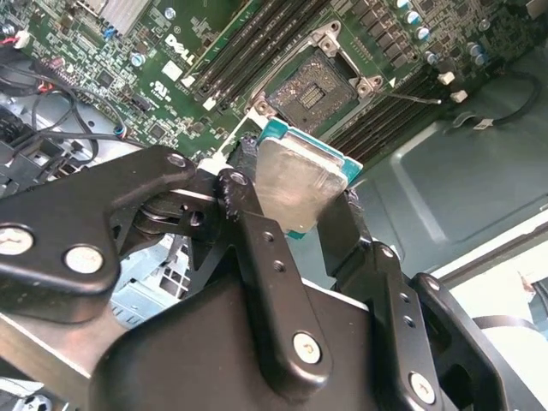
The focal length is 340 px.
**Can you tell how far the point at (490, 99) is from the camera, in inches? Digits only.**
10.3

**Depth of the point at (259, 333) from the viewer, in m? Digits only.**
0.065

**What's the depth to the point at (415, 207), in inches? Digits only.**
9.9

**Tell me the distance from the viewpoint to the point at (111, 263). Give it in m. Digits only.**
0.062

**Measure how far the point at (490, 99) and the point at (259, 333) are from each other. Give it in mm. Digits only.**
283

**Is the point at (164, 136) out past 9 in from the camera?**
yep

